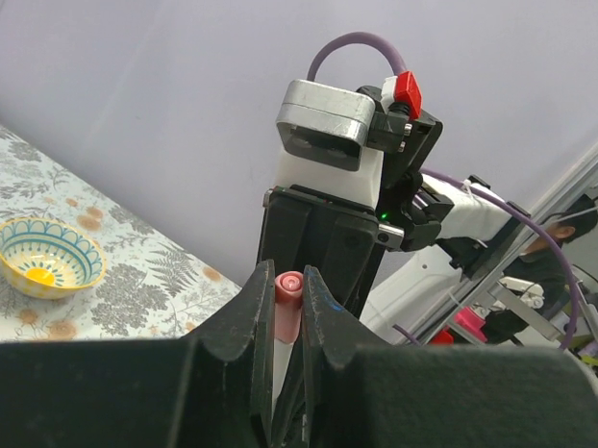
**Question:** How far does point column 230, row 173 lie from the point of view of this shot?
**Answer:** 751 millimetres

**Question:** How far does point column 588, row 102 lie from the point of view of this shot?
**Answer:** 661 millimetres

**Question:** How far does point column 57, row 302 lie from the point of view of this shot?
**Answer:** 456 millimetres

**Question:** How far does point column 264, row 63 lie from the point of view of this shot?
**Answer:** 692 millimetres

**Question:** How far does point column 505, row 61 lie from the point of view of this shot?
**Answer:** 654 millimetres

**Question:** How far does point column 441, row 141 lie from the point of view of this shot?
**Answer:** 696 millimetres

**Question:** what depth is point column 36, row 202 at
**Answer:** 578 millimetres

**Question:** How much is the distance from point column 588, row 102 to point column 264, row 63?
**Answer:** 575 millimetres

